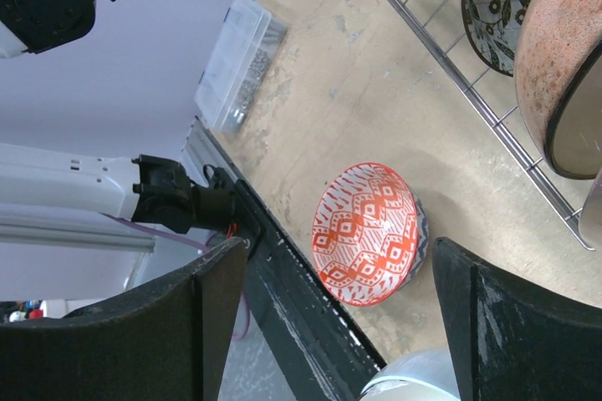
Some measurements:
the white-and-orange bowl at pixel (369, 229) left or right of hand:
right
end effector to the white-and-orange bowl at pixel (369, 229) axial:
5 in
